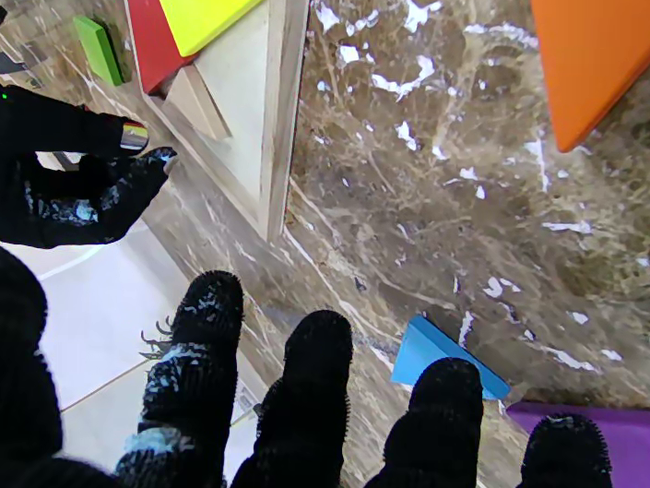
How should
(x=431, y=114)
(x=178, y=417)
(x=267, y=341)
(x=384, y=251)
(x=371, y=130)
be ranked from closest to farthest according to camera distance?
(x=178, y=417) < (x=431, y=114) < (x=371, y=130) < (x=384, y=251) < (x=267, y=341)

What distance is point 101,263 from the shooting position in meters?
0.595

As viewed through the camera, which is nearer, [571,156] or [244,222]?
[571,156]

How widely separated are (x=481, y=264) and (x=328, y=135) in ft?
0.263

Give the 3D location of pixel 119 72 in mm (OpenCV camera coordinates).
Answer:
(-168, -141, 396)

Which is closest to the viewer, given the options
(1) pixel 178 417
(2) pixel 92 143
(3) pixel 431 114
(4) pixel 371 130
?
(1) pixel 178 417

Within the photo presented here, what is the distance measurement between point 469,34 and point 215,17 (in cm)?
11.8

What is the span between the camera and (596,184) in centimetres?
14.2

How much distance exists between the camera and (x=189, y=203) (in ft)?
1.321

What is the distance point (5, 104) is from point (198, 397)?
8.08 inches

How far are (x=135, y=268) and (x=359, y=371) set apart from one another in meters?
0.392

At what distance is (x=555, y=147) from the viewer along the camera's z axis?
14.6 centimetres

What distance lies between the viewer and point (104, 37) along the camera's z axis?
37.4cm

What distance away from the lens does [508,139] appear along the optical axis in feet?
0.508

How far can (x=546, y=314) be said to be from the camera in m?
0.174

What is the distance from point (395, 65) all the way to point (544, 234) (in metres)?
0.070

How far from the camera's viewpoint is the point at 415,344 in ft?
0.745

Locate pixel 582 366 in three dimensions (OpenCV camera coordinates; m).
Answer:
(0.079, 0.039, 0.172)

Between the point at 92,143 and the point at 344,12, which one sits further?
the point at 92,143

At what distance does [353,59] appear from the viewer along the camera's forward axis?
0.186m

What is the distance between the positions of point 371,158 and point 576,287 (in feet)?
0.275

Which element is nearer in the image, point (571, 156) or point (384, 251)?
point (571, 156)

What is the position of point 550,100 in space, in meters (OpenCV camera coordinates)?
(0.052, -0.033, 0.130)
